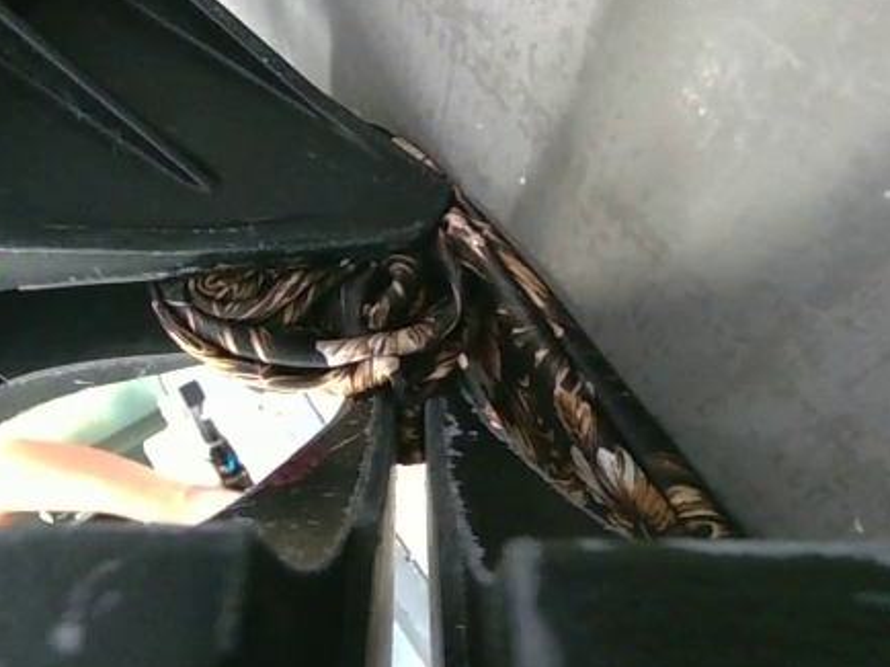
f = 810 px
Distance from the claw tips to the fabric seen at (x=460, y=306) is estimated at 1.2 in.
